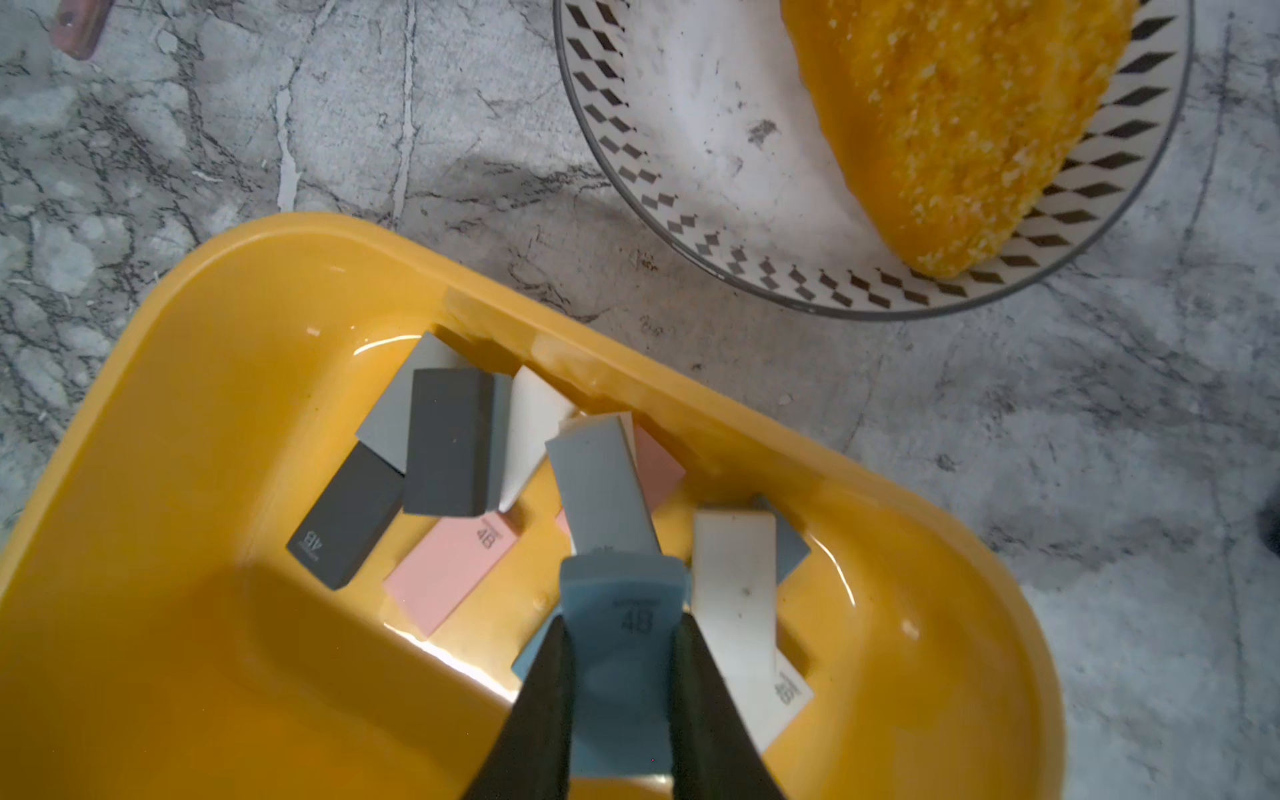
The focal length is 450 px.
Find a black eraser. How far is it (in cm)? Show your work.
Pixel: (353, 512)
Edge pixels: (319, 497), (379, 538)
Size in pixels = sqrt((379 - 319)^2 + (538 - 497)^2) = 73 px
Physical size ≈ 2.6 cm
Distance = focal length * physical size / size in pixels = 450 * 2.6 / 73 = 16.0 cm
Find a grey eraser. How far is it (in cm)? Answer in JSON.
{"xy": [384, 429], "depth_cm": 16.5}
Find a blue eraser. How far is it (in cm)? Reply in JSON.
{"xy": [620, 590], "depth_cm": 8.3}
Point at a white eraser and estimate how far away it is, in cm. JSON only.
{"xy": [735, 537], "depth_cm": 13.8}
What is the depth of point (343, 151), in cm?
19.4
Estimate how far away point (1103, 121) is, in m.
0.150
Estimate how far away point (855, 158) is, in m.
0.135
